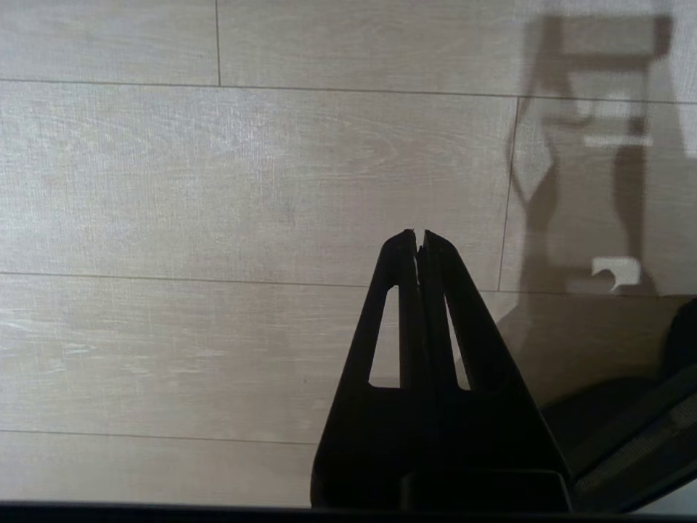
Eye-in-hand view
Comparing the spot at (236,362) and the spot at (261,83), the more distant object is the spot at (236,362).
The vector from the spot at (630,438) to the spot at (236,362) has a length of 391mm.
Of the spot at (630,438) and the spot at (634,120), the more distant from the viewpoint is the spot at (634,120).
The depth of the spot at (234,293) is 515mm.
